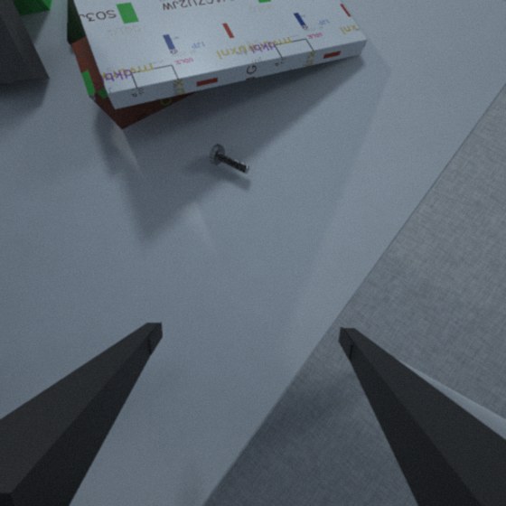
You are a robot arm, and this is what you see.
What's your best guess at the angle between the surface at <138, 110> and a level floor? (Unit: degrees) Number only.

90

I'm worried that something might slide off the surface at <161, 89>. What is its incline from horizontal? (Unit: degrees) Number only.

90

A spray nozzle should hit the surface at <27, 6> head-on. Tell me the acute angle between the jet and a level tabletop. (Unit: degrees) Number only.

0

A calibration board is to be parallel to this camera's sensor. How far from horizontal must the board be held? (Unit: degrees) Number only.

13

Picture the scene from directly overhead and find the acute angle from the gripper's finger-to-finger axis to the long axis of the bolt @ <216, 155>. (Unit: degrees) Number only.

30

